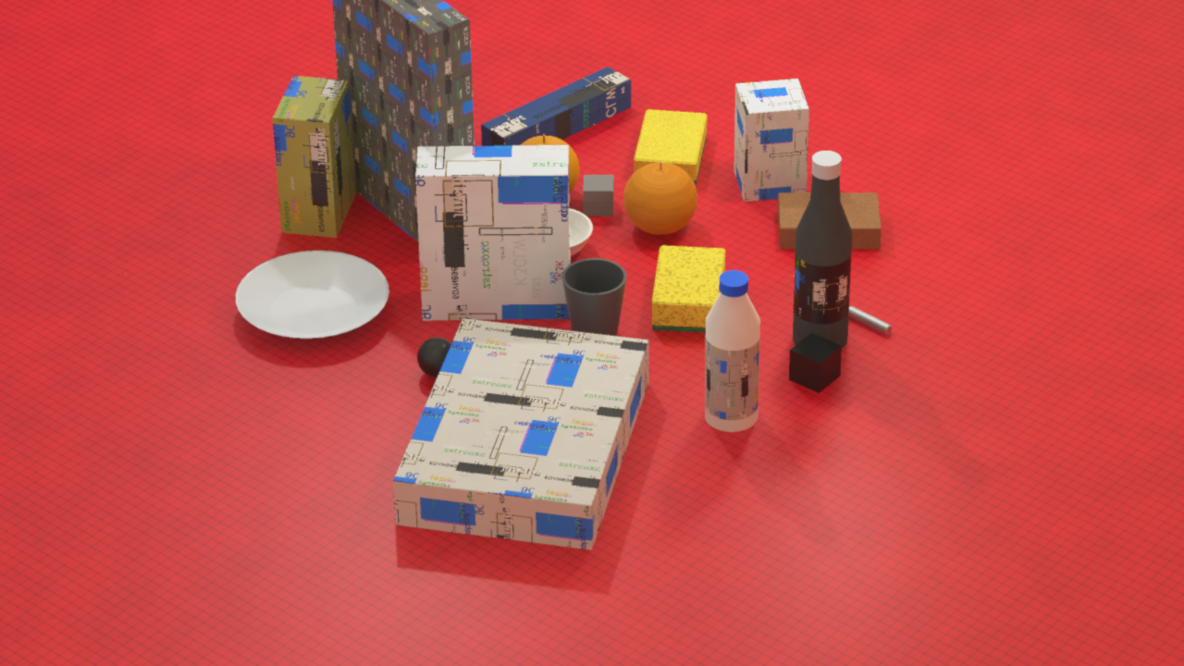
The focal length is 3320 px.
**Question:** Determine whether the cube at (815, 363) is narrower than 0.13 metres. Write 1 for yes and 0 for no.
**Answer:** 1

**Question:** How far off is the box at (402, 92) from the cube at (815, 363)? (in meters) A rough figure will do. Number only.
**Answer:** 0.6

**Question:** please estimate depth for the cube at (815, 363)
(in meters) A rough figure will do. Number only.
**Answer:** 3.5

